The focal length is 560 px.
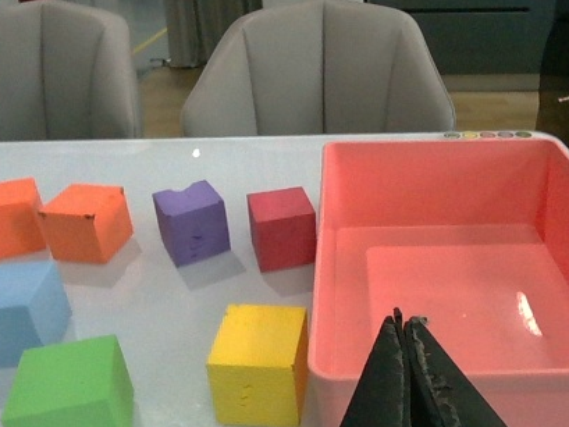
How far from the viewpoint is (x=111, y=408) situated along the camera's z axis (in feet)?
1.19

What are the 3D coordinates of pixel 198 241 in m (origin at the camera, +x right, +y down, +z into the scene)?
(-0.087, 0.028, 0.576)

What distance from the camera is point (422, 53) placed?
955 millimetres

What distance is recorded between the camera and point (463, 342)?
17.96 inches

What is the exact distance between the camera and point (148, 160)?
83.2 centimetres

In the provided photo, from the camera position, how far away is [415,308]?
0.50 metres

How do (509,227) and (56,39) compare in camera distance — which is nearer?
(509,227)

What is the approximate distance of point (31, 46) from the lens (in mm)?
1095

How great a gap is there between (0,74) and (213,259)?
77.1 cm

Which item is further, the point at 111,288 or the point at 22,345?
the point at 111,288

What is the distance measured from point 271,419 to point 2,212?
37.2 centimetres

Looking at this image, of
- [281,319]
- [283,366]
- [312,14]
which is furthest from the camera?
[312,14]

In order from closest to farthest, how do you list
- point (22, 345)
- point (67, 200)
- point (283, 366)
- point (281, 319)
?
point (283, 366), point (281, 319), point (22, 345), point (67, 200)

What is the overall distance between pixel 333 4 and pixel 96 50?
446mm

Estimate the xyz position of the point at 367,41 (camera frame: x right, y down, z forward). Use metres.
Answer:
(0.153, -0.315, 0.995)

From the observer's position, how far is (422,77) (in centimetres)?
93.3

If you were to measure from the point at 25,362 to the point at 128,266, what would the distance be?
0.21 meters

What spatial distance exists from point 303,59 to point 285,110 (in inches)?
3.96

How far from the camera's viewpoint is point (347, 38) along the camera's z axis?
1.01 metres

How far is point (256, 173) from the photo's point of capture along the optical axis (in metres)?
0.77

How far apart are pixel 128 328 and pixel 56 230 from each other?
0.484 ft

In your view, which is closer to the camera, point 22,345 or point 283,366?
point 283,366

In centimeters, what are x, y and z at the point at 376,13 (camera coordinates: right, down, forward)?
(16.9, -36.9, 100.2)
